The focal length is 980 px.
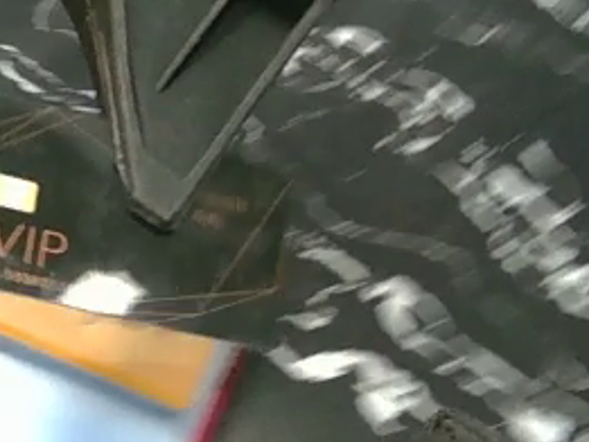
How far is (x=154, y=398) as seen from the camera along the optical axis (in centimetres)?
35.0

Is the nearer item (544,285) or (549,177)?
(544,285)

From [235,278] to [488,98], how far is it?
26.9 centimetres

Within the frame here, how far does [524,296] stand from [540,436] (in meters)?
0.06

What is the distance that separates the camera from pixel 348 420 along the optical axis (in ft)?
1.24

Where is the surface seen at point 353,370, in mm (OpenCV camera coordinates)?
(22, 60, 390)

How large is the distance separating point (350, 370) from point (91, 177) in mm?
173

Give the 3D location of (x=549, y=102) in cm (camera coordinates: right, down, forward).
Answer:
(11.9, -5.5, 49.9)

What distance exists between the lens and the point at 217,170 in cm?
26.5

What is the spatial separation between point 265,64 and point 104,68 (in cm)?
4.4

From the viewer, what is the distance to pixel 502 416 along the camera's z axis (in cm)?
39.1

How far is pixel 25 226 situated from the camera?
0.789 ft

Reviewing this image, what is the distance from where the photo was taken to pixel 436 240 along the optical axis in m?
0.44

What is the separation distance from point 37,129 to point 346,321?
189mm

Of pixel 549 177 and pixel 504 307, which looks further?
pixel 549 177

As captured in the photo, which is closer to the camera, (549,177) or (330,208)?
(330,208)

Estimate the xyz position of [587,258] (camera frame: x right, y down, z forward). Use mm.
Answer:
(124, 17, 446)

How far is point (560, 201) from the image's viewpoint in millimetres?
462

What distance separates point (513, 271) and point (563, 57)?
14.0cm

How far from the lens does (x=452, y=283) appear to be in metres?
0.42

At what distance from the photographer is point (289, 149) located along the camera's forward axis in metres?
0.45
